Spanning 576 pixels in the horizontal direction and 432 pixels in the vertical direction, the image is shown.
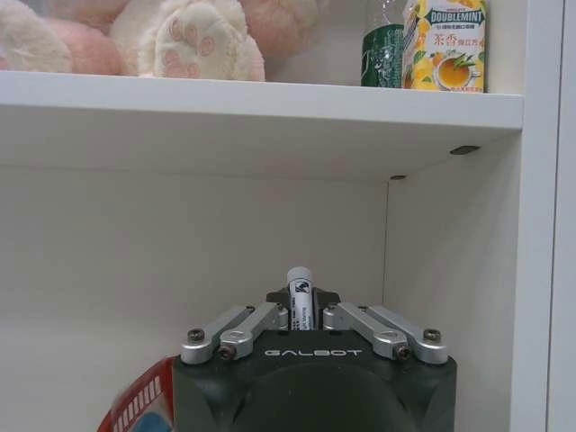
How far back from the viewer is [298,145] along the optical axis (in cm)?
24.2

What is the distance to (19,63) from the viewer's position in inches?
8.49

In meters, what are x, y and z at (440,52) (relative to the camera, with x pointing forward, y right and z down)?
(0.212, 0.095, -0.101)

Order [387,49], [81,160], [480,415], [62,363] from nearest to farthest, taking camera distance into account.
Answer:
[480,415] < [387,49] < [81,160] < [62,363]

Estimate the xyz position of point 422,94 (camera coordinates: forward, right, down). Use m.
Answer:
(0.180, 0.071, -0.064)

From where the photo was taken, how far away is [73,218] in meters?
0.416

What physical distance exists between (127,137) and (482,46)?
9.21 inches

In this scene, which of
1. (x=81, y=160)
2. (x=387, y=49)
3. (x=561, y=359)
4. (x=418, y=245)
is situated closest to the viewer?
(x=561, y=359)

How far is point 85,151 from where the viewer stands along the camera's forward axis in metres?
0.299

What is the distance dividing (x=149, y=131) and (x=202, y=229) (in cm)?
20.4

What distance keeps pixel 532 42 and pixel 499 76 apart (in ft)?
0.074

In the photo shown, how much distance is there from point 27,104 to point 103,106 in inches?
1.56

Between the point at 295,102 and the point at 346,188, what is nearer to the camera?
the point at 295,102

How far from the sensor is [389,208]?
0.407 m

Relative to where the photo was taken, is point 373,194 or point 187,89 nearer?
point 187,89

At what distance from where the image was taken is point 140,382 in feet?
1.086

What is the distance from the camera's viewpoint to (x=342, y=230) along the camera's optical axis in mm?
415

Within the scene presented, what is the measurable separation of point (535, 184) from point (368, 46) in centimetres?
17.3

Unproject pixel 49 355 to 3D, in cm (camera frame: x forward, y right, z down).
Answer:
(41.4, -27.8, 16.2)

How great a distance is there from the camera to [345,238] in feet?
1.361

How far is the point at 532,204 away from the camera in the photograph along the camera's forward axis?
0.180m

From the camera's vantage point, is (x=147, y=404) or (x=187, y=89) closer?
(x=187, y=89)

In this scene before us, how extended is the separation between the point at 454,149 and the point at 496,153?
0.103 ft
